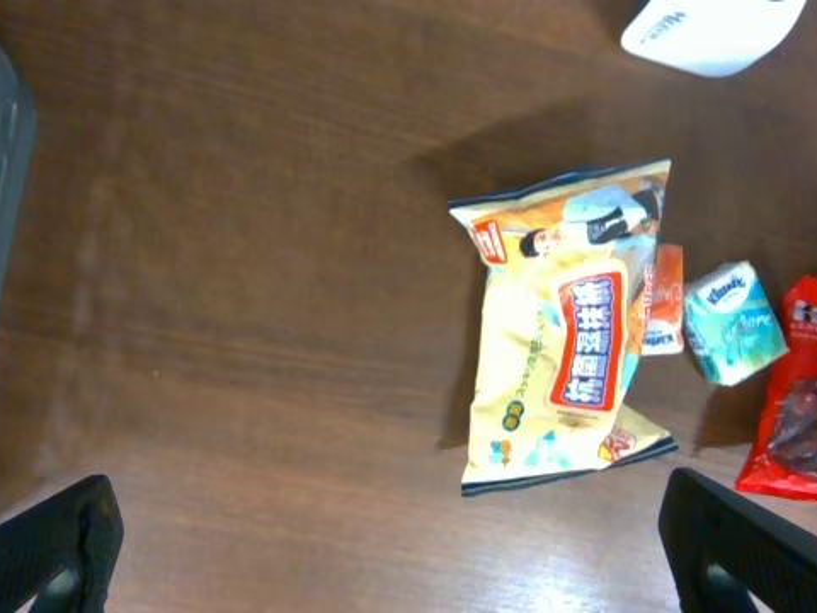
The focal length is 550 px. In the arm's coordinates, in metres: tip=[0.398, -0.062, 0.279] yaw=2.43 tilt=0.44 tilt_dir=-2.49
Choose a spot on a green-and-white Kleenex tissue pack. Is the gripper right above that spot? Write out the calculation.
Green-and-white Kleenex tissue pack: pixel (731, 326)
Going straight down, the gripper lands at: (353, 344)
Gap right in the image ≈ 0.260 m
Gap up in the image ≈ 0.016 m
Image right, in the arm's axes = (cos(yaw), sin(yaw)) = (cos(2.43), sin(2.43)) = (-0.757, 0.653)
Image up, in the arm's axes = (-sin(yaw), cos(yaw)) = (-0.653, -0.757)
Move = gap right × image right + gap up × image up = 0.260 × (-0.757, 0.653) + 0.016 × (-0.653, -0.757) = (-0.207, 0.158) m
New position = tip + move = (0.398, -0.062) + (-0.207, 0.158) = (0.191, 0.096) m
Length of the move = √((-0.207)² + 0.158²) = 0.260 m
Lined up (within 0.02 m)? 0.260 ≥ 0.02, so no
